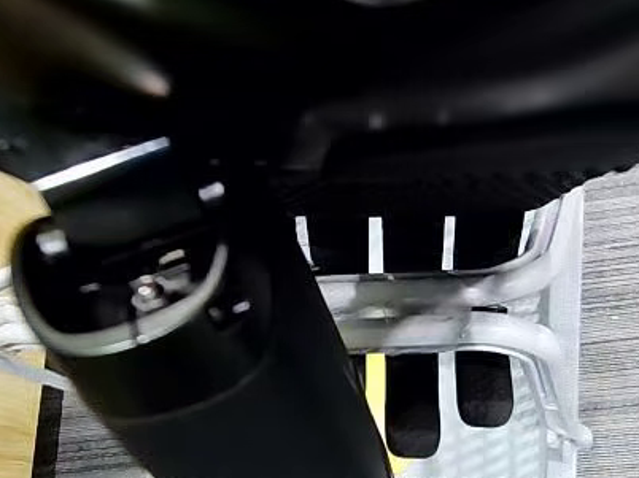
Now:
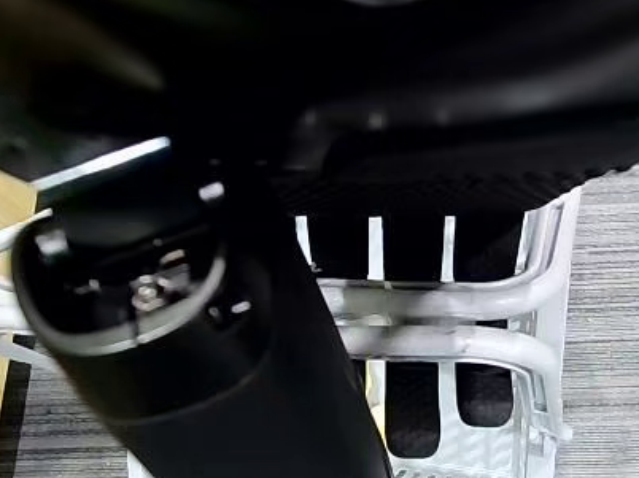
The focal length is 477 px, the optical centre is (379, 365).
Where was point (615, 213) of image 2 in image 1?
[633, 205]
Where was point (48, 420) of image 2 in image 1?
[81, 456]
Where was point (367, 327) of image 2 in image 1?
moved
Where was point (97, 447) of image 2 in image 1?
out of view
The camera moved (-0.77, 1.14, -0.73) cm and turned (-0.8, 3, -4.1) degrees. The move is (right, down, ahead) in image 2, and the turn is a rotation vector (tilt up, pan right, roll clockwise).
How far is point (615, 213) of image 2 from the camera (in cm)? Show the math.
Same point in image 1: (633, 205)
Lens distortion: small
With the camera's turn undone = (633, 205) rotated by (0.8, -3, 4.1) degrees = (613, 219)
Shift in y = 219 − 213 = 6 px, too small to triangulate
Depth ≈ 72.7 cm
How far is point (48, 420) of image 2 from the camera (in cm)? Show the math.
Same point in image 1: (81, 456)
Lens distortion: small
With the camera's turn undone = (81, 456) rotated by (0.8, -3, 4.1) degrees = (40, 429)
Shift in y = 429 − 420 = 9 px, too small to triangulate
Depth ≈ 67.6 cm
